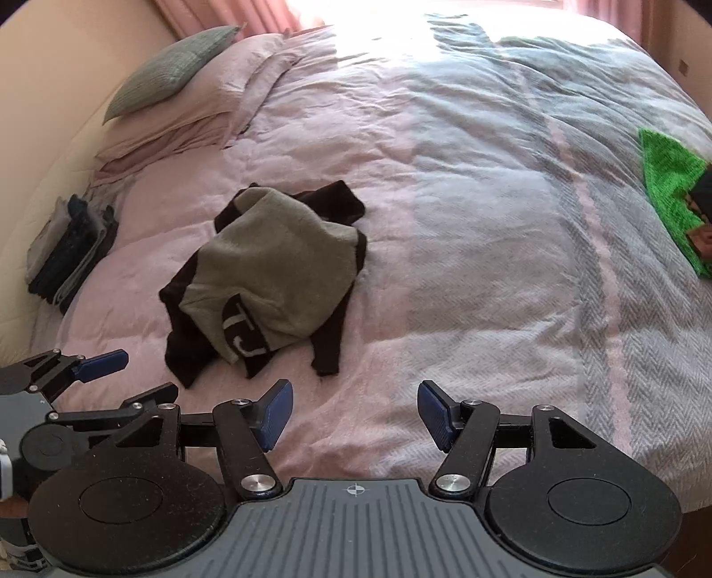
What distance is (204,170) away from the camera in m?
0.73

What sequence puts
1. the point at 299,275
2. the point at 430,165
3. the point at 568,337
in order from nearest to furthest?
the point at 568,337 → the point at 299,275 → the point at 430,165

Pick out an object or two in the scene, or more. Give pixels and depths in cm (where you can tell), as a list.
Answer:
- grey pillow (174, 62): 64.2 cm
- pink bedcover (445, 178): 47.4 cm
- green cloth (663, 178)

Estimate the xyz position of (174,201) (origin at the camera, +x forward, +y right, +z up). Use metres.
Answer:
(0.712, -0.440, 0.271)

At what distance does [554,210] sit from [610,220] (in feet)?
0.30

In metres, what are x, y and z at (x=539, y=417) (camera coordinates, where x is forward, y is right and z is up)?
(0.080, 0.053, -0.031)

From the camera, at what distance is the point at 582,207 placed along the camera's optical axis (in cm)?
37.4

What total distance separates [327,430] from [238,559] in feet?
1.11

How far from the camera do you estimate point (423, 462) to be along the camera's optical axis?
1.013ft

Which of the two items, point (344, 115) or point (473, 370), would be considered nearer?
point (473, 370)

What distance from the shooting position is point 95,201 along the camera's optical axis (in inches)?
35.62

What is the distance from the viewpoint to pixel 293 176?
597 mm

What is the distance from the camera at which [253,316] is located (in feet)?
1.35

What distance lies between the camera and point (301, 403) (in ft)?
1.27

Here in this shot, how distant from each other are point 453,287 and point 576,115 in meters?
0.47

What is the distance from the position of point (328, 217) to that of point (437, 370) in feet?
0.95

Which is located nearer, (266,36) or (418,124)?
(418,124)

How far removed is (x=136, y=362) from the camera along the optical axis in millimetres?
503
